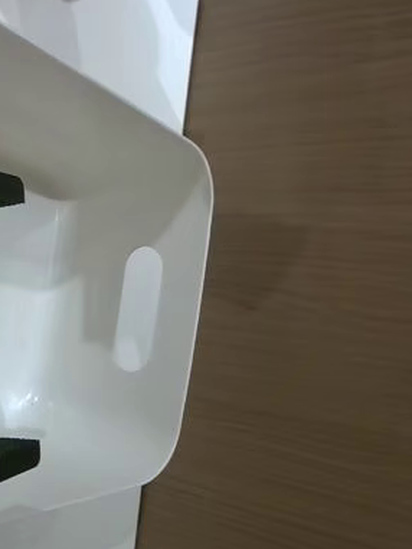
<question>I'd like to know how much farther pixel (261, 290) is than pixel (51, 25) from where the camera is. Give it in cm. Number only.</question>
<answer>7.4</answer>
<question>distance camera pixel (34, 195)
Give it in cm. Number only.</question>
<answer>37.9</answer>
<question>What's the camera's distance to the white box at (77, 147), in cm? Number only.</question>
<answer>33.7</answer>
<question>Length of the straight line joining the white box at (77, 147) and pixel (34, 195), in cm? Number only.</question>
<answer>6.1</answer>
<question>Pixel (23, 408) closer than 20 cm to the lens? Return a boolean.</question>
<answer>false</answer>
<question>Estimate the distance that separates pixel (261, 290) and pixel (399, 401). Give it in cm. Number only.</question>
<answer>13.5</answer>
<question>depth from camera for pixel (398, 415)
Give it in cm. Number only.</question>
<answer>38.8</answer>
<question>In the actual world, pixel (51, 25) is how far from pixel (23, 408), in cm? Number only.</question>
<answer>25.6</answer>
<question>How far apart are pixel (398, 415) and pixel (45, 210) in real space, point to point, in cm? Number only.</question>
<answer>28.0</answer>
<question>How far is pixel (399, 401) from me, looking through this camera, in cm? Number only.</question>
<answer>38.9</answer>
